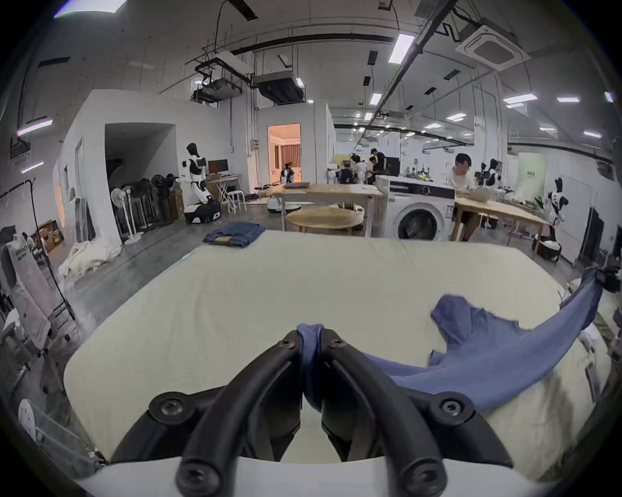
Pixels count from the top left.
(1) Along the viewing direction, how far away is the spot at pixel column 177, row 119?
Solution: 310.9cm
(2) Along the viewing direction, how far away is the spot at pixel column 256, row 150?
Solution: 562.4cm
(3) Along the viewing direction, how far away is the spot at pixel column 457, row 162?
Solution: 163.9cm
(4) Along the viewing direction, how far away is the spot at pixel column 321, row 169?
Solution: 586.2cm
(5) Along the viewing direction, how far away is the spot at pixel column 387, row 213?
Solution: 134.1cm
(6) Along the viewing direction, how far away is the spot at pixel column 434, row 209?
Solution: 125.7cm
